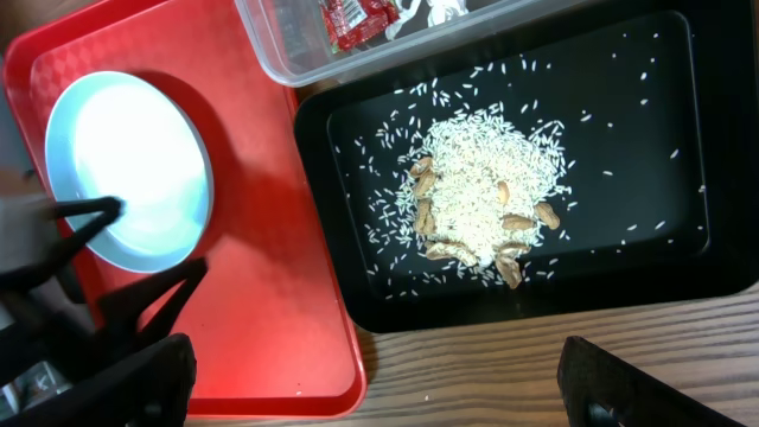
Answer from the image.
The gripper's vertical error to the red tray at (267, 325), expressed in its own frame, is 7.2 inches down.
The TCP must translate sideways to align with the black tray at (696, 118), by 8.1 inches to the right.
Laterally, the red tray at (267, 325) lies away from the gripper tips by 4.2 inches to the left.
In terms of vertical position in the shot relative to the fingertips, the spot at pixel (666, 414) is further down.
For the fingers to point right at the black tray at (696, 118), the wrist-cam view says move up.
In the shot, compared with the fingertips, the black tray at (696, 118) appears higher.
